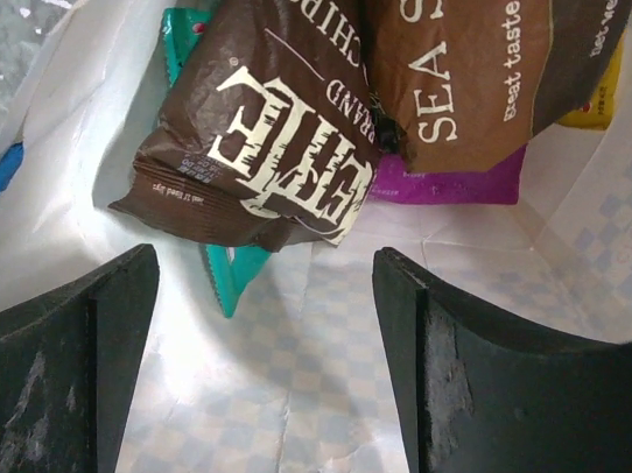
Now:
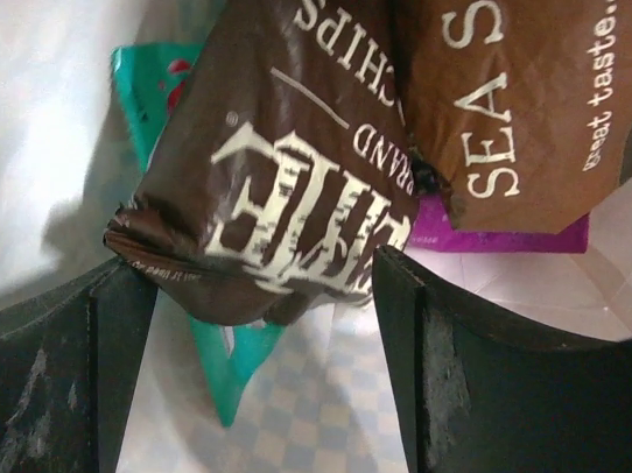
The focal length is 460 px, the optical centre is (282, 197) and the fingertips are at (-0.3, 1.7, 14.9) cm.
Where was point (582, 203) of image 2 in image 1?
[504, 147]
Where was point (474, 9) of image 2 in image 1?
out of view
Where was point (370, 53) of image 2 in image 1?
[341, 24]
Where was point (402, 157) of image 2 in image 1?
[365, 111]
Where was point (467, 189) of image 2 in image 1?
[418, 135]
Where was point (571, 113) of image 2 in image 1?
[492, 73]
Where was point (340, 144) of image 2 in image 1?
[317, 93]
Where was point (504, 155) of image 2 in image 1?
[445, 107]
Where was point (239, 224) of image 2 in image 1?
[233, 139]
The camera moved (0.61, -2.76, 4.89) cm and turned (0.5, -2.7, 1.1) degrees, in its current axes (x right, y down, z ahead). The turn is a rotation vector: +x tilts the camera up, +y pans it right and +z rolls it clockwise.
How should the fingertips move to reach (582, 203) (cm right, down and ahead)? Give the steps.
Match in image 1: (504, 147)
Lens distortion: small
Corrected for the turn = (504, 147) rotated by (-0.5, 2.7, -1.1) degrees = (530, 145)
Parallax in y = 145 - 203 = -58 px
Pixels from centre = 145 - 197 = -52 px
Depth = (focal length * move down - pixels from centre * move ahead) / parallax = (460 * (-2.76) - (-52) * 4.89) / (-58) = (-1269.6 - (-254.28)) / (-58) = -1015.32 / (-58) = 17.5 cm
Right of the camera = (x - centre x) * depth / focal length = (582 - 282) * 17.5 / 460 = 11.4 cm
Down from the camera = (y - centre y) * depth / focal length = (203 - 197) * 17.5 / 460 = 0.2 cm
Offset = (right, down, depth) - fingertips = (11.4, 0.2, 17.5) - (-0.3, 1.7, 14.9) = (11.7, -1.5, 2.6) cm
Between the fingers? no
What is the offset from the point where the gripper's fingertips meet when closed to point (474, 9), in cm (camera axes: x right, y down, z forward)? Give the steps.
Match in image 1: out of view, so can't triangulate
Depth ≈ 14.6 cm
Right of the camera = (x - centre x) * depth / focal length = (474 - 282) * 14.6 / 460 = 6.1 cm
Down from the camera = (y - centre y) * depth / focal length = (9 - 197) * 14.6 / 460 = -6.0 cm
Offset = (right, down, depth) - fingertips = (6.1, -6.0, 14.6) - (-0.3, 1.7, 14.9) = (6.4, -7.7, -0.3) cm
Between the fingers? no
